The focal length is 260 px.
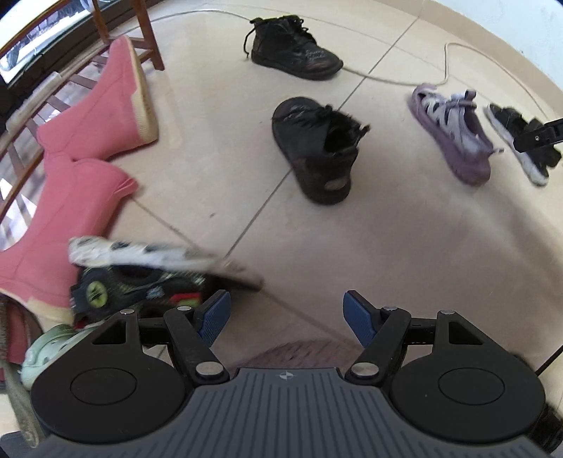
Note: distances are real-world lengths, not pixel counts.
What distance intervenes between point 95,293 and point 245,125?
286mm

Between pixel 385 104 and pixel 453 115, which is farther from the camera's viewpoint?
pixel 385 104

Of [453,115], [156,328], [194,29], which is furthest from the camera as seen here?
[194,29]

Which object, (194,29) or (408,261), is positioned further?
(194,29)

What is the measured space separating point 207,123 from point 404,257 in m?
0.322

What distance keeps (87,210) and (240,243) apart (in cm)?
18.6

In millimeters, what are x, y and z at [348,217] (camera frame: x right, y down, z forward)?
(68, -17, 298)

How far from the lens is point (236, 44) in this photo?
0.447 meters

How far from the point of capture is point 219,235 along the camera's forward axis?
28.5 centimetres

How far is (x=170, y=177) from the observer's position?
1.028 feet

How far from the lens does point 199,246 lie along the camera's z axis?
279 millimetres

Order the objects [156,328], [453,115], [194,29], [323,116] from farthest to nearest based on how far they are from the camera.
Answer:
[194,29], [453,115], [323,116], [156,328]

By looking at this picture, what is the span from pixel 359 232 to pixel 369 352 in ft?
0.762

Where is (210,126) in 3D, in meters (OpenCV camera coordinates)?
(-0.113, -0.152, 0.348)

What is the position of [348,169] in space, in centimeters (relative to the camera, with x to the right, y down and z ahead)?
(6.3, -6.5, 26.6)

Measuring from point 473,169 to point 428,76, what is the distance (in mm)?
279

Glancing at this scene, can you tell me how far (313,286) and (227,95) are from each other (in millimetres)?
320

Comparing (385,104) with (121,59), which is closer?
(121,59)

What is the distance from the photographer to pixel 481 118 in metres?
0.394

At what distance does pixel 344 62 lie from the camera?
42.5cm

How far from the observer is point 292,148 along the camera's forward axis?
28.2 centimetres

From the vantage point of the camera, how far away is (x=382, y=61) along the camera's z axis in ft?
1.435

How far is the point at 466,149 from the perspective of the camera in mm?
289
